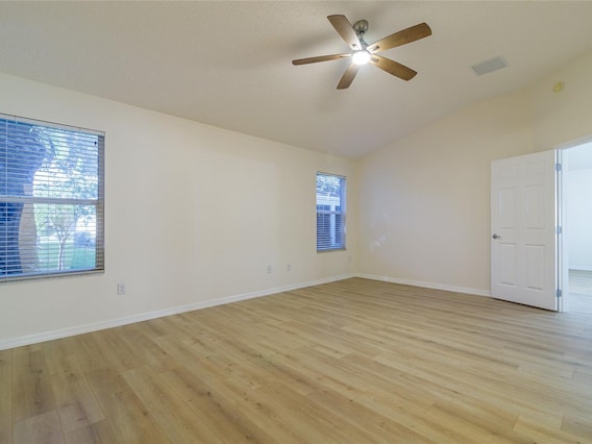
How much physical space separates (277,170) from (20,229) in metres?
3.26

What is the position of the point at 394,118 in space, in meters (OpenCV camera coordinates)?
(1.64, -1.71, 4.69)

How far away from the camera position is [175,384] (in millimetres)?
2097

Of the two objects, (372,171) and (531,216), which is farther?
(372,171)

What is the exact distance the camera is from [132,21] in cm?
243

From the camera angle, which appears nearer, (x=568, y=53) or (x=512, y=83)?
(x=568, y=53)

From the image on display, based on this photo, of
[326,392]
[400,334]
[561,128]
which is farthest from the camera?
[561,128]

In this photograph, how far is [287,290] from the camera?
4988mm

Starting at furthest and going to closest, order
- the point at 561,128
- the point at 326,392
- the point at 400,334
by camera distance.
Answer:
the point at 561,128 → the point at 400,334 → the point at 326,392

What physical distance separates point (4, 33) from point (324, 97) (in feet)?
10.1

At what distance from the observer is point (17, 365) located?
2.46 metres

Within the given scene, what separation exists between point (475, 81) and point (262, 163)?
10.8ft

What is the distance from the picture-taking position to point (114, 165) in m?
3.37

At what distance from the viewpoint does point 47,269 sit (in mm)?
3035

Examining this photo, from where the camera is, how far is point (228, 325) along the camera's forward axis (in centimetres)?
330

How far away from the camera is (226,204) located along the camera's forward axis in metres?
4.28

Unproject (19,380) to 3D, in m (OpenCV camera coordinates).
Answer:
(-2.04, 1.17, 2.22)

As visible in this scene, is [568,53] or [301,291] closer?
[568,53]

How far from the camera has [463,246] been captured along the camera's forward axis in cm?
470

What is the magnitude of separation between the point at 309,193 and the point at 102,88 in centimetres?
336

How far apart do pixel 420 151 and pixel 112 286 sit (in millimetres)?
5205

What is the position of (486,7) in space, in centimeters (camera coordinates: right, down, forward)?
(177, -199, 260)

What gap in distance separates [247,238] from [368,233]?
2.80 meters
